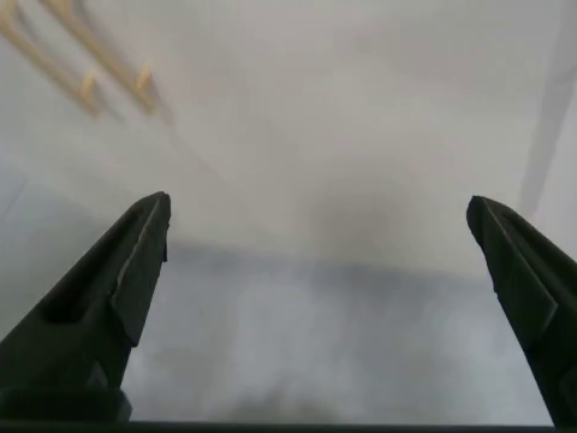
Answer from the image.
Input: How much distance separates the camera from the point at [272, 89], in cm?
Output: 37.0 centimetres
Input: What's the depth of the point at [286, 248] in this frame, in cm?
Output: 73.6 centimetres
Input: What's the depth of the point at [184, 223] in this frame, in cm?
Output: 74.3 centimetres
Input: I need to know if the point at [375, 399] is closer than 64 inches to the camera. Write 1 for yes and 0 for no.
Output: 1
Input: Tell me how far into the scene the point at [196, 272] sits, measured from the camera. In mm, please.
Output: 992 millimetres
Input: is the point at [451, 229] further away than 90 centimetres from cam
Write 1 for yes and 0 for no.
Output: 0
